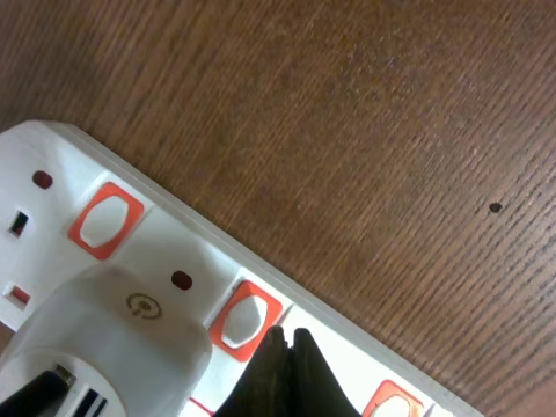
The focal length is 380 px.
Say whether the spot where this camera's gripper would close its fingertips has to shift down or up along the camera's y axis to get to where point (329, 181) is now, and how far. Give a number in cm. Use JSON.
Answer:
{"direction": "up", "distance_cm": 4.5}

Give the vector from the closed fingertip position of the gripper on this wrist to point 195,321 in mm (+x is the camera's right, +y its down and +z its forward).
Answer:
(-29, 0, 22)

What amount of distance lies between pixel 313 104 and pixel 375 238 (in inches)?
2.12

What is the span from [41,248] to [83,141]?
0.039 m

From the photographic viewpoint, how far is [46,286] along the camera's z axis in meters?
0.130

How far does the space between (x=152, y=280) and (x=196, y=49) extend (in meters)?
0.086

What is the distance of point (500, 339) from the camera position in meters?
0.133

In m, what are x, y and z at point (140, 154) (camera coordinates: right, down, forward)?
(-0.053, -0.021, 0.148)

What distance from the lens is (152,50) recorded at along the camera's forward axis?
14.4 cm

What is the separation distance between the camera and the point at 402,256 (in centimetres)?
13.6

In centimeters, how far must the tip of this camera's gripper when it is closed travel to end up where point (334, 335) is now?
3.0

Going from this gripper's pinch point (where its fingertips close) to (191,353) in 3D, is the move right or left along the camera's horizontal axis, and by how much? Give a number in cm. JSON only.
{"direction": "left", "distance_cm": 2.8}

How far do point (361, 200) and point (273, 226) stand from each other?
0.112ft

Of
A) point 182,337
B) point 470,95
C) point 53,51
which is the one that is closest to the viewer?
point 182,337

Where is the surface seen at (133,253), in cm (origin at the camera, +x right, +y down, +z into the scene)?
(-4.7, 1.5, 12.5)

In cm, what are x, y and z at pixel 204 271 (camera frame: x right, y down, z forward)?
(-2.4, 2.0, 12.3)

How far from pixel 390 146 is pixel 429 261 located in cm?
4.4

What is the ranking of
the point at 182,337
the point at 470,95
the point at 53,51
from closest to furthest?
1. the point at 182,337
2. the point at 470,95
3. the point at 53,51

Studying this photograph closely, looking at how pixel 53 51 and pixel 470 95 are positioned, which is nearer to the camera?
pixel 470 95

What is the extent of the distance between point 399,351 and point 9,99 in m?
0.183

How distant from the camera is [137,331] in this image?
9.6cm

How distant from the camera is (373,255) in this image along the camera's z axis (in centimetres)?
13.8

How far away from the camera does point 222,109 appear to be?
0.142m

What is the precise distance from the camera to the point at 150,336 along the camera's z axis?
0.097m

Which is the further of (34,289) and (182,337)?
(34,289)

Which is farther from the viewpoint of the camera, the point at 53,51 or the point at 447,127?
the point at 53,51

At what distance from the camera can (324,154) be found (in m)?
0.137
